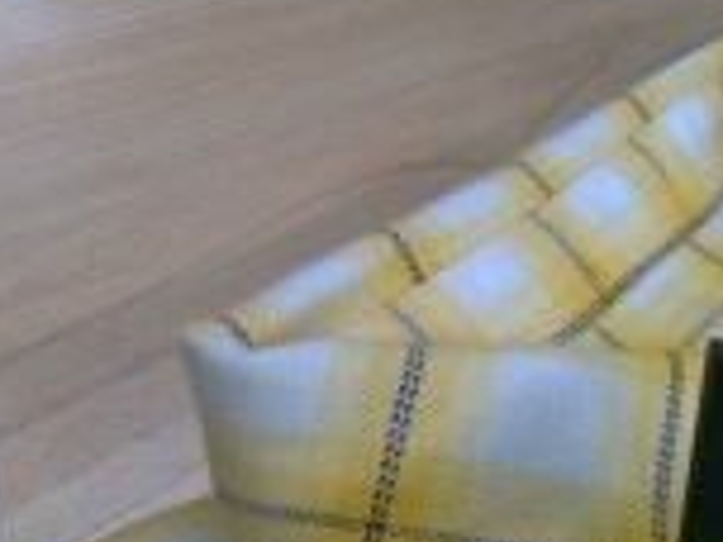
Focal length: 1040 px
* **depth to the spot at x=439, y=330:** 12.8 cm
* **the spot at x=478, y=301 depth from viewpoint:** 13.3 cm
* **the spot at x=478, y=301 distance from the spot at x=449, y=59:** 12.9 cm
